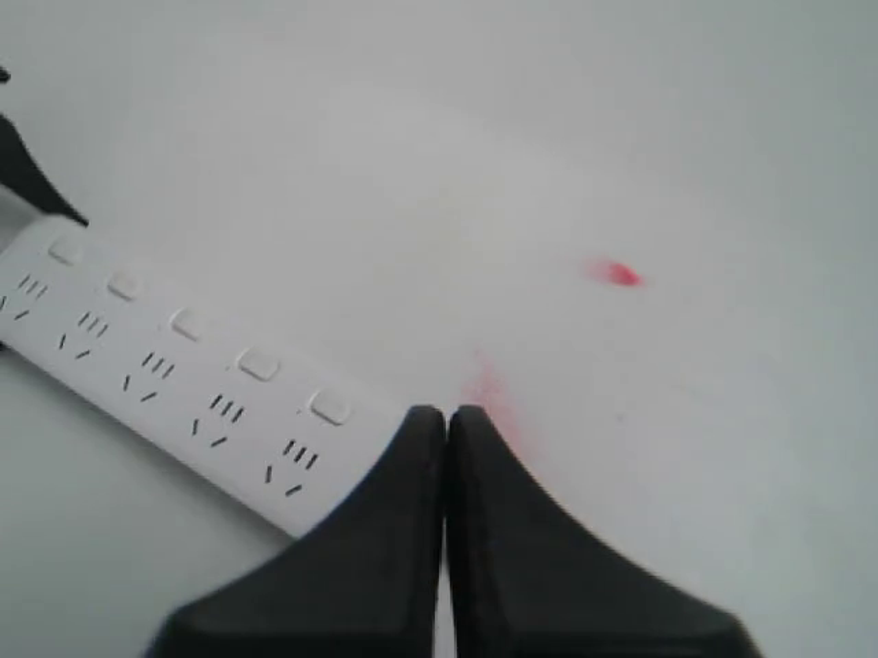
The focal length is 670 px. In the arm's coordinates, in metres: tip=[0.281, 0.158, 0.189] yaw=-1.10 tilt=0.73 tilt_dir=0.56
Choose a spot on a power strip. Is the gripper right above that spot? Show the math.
Power strip: pixel (279, 431)
Where the gripper would land: (462, 533)
Gap right in the image ~ -0.079 m
Gap up in the image ~ 0.040 m
Image right, in the arm's axes = (cos(yaw), sin(yaw)) = (cos(-1.10), sin(-1.10)) = (0.454, -0.891)
Image up, in the arm's axes = (-sin(yaw), cos(yaw)) = (0.891, 0.454)
Move = gap right * image right + gap up * image up = -0.079 * (0.454, -0.891) + 0.040 * (0.891, 0.454) = (0.000, 0.089) m
Target = tip + move = (0.281, 0.158) + (0.000, 0.089) = (0.281, 0.247) m
Distance to move = sqrt(0.000**2 + 0.089**2) = 0.089 m
Lined up (within 0.02 m)? 0.089 >= 0.02, so no
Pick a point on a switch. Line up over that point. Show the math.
Switch: pixel (254, 362)
Where the gripper would land: (462, 533)
Gap right in the image ~ -0.095 m
Gap up in the image ~ 0.072 m
Image right, in the arm's axes = (cos(yaw), sin(yaw)) = (cos(-1.10), sin(-1.10)) = (0.454, -0.891)
Image up, in the arm's axes = (-sin(yaw), cos(yaw)) = (0.891, 0.454)
Move = gap right * image right + gap up * image up = -0.095 * (0.454, -0.891) + 0.072 * (0.891, 0.454) = (0.021, 0.117) m
Target = tip + move = (0.281, 0.158) + (0.021, 0.117) = (0.302, 0.275) m
Distance to move = sqrt(0.021**2 + 0.117**2) = 0.119 m
Lined up already (within 0.02 m)? 0.119 >= 0.02, so no
